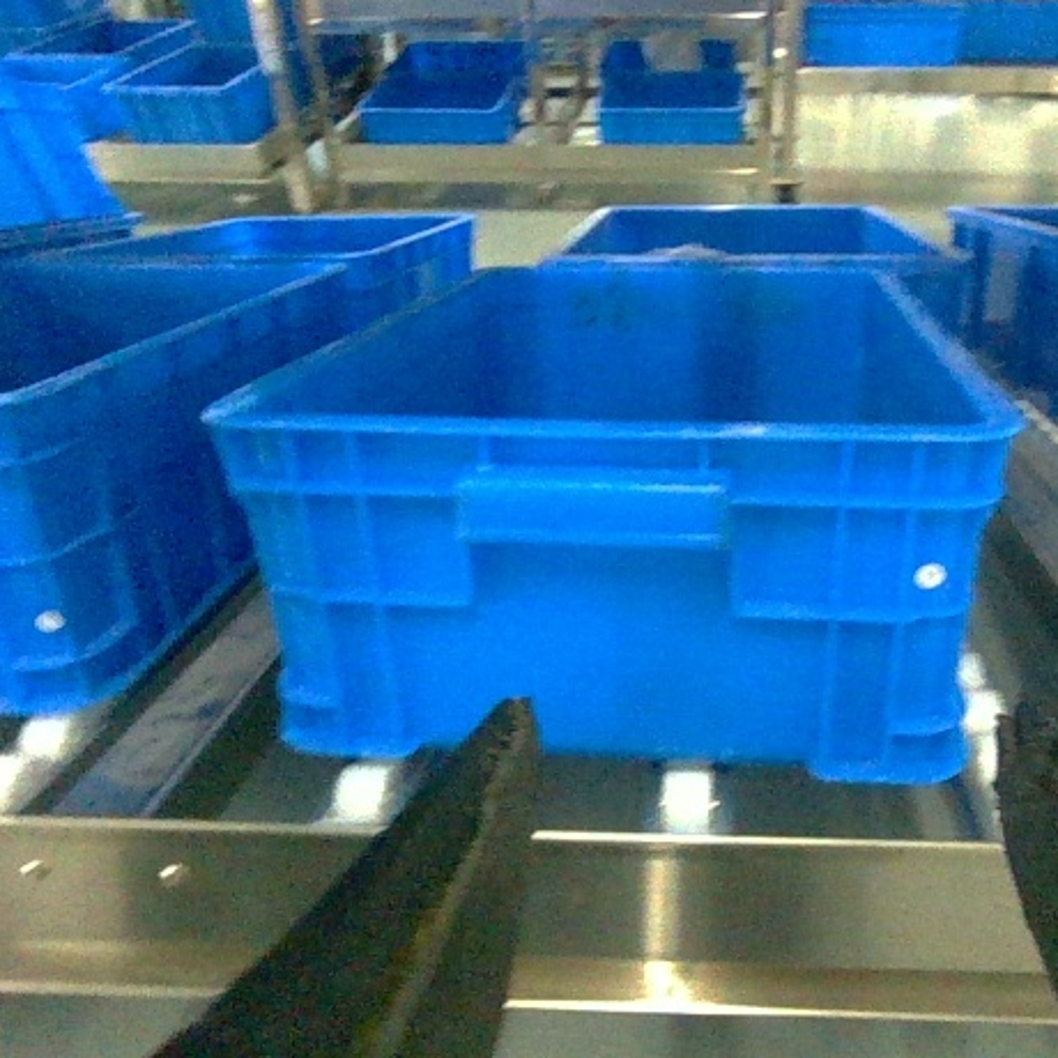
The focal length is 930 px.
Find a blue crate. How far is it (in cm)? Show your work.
Location: (665, 500)
Edge pixels: (236, 493), (980, 531)
Apparent size = √((980 − 236)² + (531 − 493)²) = 745 px
True size ≈ 29.3 cm
Depth = focal length × true size ÷ apparent size = 930 × 29.3 ÷ 745 = 36.6 cm
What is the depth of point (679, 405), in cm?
76.5
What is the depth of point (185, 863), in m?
0.358
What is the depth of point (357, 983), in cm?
6.3
